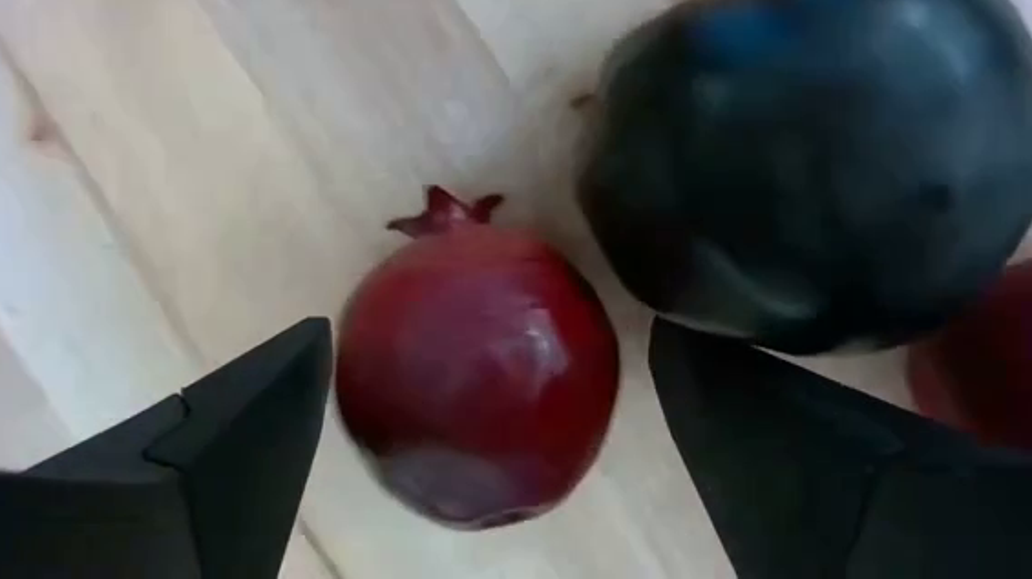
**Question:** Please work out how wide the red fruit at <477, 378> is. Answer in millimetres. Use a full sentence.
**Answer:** The estimated width of the red fruit at <477, 378> is 47 millimetres.

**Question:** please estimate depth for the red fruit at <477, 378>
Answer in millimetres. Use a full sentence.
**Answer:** The range from the camera to the red fruit at <477, 378> is 87 millimetres.

